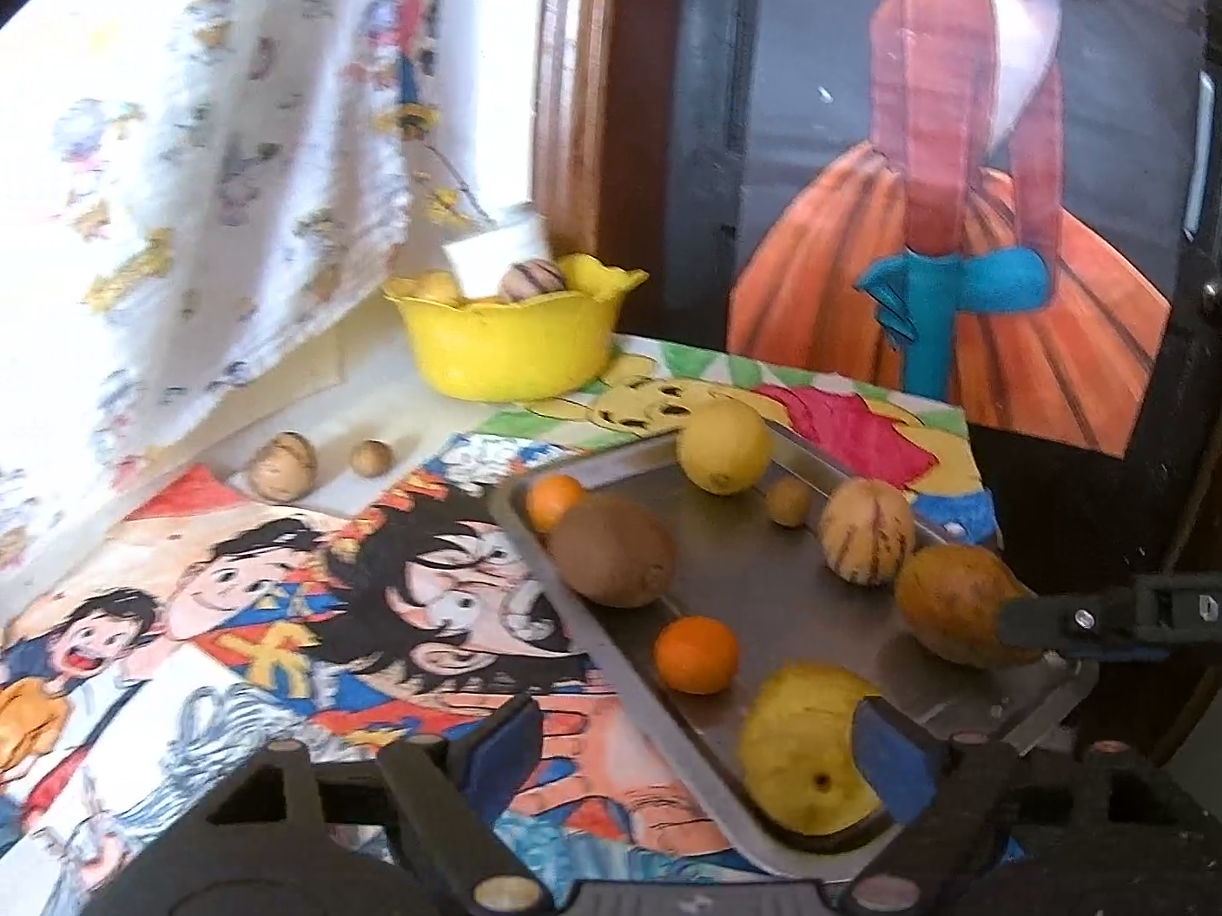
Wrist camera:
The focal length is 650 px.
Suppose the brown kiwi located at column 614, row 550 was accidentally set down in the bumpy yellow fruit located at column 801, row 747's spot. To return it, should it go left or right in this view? left
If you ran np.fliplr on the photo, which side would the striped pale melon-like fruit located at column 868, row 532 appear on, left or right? left
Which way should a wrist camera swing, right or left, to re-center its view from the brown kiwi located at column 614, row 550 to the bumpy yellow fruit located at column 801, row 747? right
